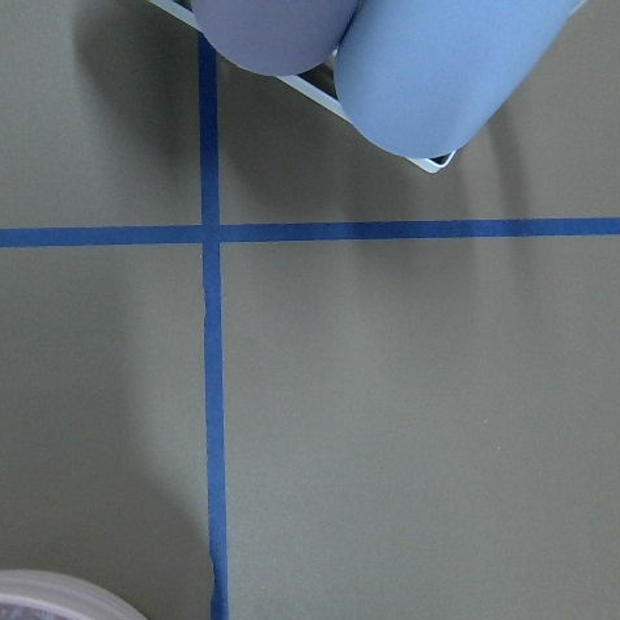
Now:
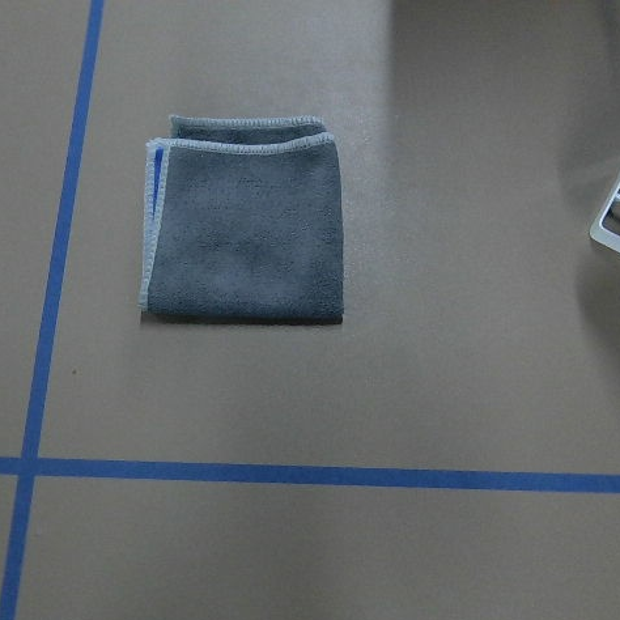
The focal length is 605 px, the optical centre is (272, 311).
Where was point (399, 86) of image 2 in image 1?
out of view
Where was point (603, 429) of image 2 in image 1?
[88, 181]
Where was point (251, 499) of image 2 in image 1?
out of view
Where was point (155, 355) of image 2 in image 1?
out of view
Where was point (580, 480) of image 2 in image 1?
[61, 233]
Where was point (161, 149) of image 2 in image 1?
out of view
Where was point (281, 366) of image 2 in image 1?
out of view
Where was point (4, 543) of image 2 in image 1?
out of view
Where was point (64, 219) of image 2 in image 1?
out of view
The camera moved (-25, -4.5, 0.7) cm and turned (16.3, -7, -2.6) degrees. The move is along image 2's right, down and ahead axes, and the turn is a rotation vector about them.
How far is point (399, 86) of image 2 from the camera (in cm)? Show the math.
Match in image 1: out of view, so can't triangulate
Depth: about 41.4 cm
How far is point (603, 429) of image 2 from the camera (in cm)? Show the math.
Match in image 1: (88, 181)
Lens distortion: small
With the camera's turn undone = (88, 181) rotated by (-16.3, 7, 2.6) degrees = (172, 350)
Disparity in x = 172 - 603 = -431 px
Pixels from centre = 172 - 272 = -100 px
Depth = (focal length * move right - pixels from centre * move ahead) / disparity = (605 * (-25) - (-100) * 0.7) / (-431) = (-15125 - (-70)) / (-431) = -15055 / (-431) = 34.9 cm
